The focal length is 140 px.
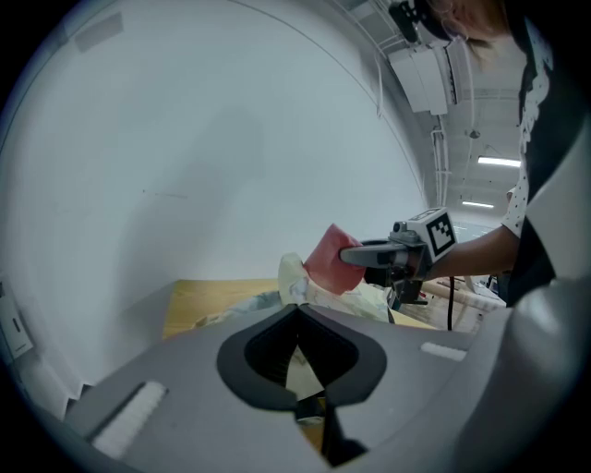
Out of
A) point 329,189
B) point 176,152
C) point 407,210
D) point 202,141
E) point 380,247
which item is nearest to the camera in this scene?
point 380,247

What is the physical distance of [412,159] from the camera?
1.642 meters

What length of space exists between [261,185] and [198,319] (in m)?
0.424

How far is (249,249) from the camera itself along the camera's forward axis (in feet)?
1.535

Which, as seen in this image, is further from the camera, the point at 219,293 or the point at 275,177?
the point at 275,177

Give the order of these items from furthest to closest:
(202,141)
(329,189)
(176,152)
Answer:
(329,189) > (202,141) > (176,152)

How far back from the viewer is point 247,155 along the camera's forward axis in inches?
16.18

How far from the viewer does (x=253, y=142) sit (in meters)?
0.411

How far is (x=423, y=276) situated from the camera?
16.5cm

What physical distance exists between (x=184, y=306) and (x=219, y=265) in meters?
0.179

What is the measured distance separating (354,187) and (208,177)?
74.4 cm

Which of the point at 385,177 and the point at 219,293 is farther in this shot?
the point at 385,177

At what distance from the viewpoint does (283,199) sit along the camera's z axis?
0.514 m

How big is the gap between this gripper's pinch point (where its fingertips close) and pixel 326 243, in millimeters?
138

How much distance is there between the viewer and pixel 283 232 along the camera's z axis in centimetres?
53.9

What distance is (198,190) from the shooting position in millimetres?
345

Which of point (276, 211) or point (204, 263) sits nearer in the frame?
point (204, 263)

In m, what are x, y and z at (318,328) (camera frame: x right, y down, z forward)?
(0.014, 0.059, 0.079)

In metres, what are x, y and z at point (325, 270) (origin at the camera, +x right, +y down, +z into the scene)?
(0.051, 0.060, 0.235)

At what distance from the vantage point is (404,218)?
152.2cm

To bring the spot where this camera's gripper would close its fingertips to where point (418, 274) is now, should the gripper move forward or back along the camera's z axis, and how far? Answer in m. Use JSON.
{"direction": "forward", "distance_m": 0.057}

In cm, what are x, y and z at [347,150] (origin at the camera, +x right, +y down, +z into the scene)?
(29.4, -49.1, 69.6)

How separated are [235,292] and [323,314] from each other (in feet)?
1.167

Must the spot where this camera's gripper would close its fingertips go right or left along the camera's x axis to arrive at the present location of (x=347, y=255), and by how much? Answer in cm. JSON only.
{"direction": "right", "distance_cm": 7.5}

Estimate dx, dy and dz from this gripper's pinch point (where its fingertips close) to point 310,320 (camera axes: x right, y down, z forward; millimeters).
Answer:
(2, 5, -23)

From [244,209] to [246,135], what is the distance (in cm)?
25.4

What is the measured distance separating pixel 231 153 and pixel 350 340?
0.506 m
